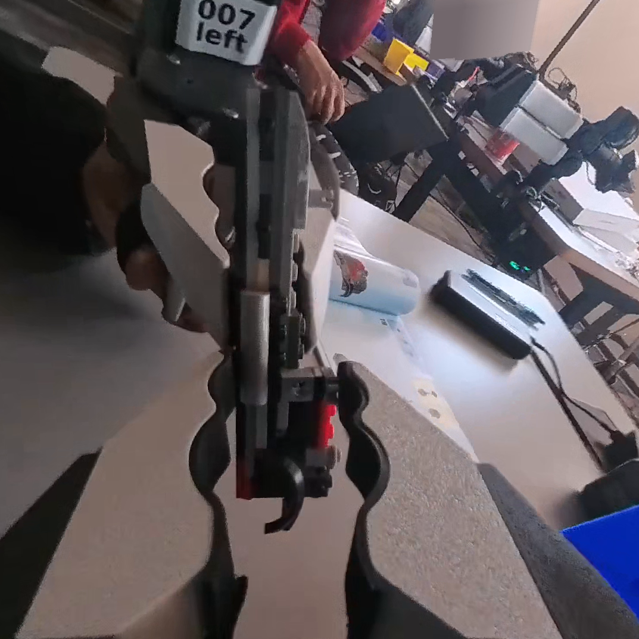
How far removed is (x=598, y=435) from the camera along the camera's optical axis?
1.859ft

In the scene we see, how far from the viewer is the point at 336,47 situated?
147.2 centimetres

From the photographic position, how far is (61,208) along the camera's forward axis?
0.937ft

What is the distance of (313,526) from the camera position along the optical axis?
0.809ft

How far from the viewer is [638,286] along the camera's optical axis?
1416 mm

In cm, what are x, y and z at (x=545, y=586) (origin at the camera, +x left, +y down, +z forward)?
(-3.3, 4.0, 6.7)

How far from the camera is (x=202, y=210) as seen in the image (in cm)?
17.1

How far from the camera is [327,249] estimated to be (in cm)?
18.8

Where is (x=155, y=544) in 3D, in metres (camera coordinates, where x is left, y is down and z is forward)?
(0.026, 0.036, 0.069)

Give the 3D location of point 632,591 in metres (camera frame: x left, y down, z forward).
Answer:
(-0.191, 0.167, 0.276)

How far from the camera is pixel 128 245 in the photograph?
0.199 meters

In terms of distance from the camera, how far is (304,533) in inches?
9.45
